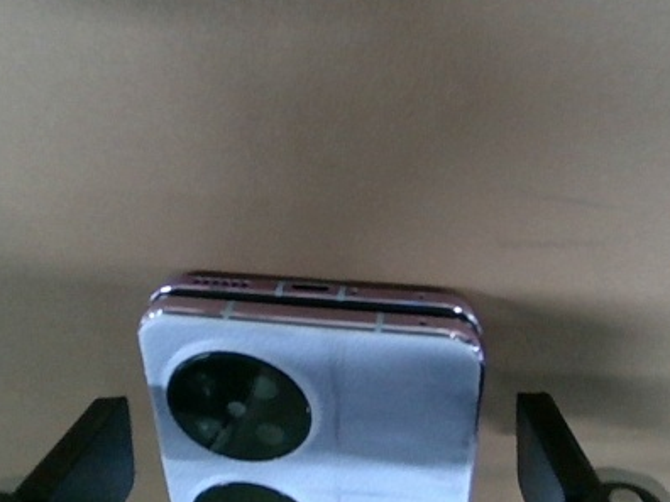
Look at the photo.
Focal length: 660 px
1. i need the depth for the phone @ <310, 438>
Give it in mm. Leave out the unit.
149
